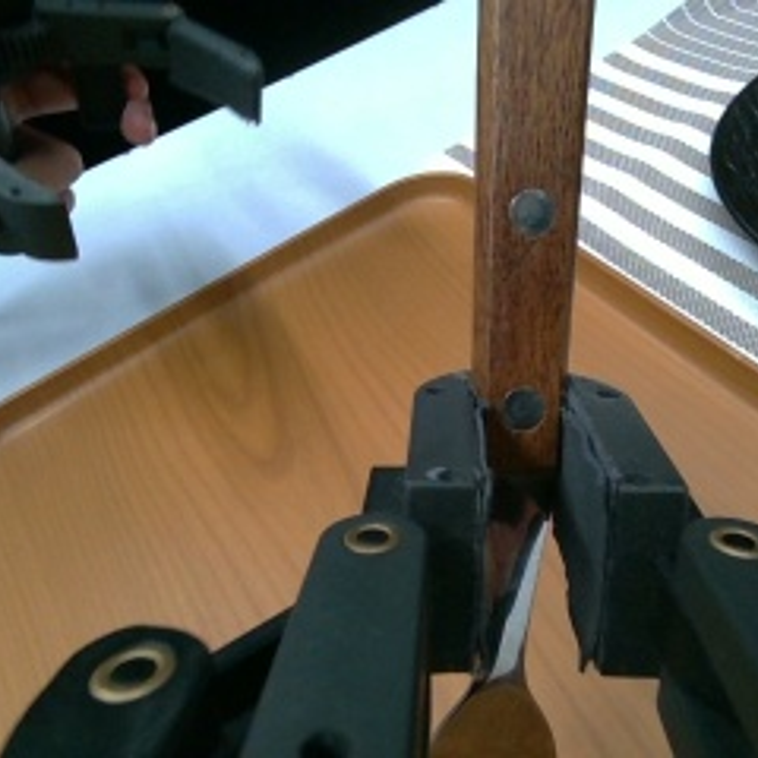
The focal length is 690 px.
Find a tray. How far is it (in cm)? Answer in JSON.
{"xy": [134, 497], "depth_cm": 25.4}
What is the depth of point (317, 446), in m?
0.249
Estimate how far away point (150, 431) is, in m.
0.275
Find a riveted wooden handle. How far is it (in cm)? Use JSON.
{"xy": [535, 42], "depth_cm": 7.8}
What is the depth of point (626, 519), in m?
0.072
